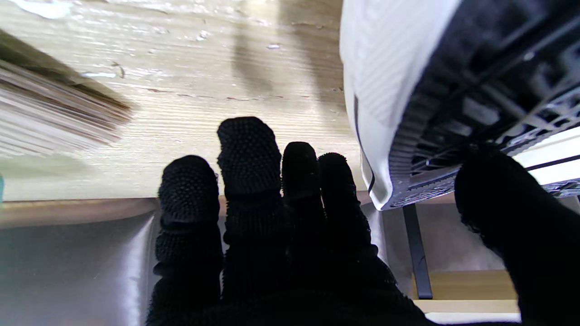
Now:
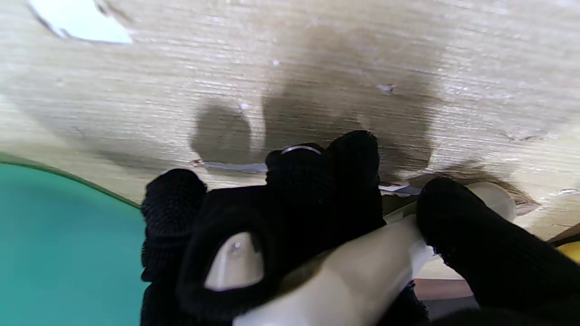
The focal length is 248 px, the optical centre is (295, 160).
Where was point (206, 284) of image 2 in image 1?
moved
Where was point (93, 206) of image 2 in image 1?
out of view
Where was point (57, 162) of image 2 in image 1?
out of view
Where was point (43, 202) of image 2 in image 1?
out of view
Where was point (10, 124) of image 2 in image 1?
out of view
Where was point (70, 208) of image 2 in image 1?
out of view
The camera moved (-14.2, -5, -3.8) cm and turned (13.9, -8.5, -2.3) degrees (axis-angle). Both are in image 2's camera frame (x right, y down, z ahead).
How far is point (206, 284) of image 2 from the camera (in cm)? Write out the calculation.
Match in image 1: it moved, so can't triangulate
Depth ≈ 5.4 cm
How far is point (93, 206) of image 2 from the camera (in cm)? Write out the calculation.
Match in image 1: out of view, so can't triangulate
Depth ≈ 12.7 cm
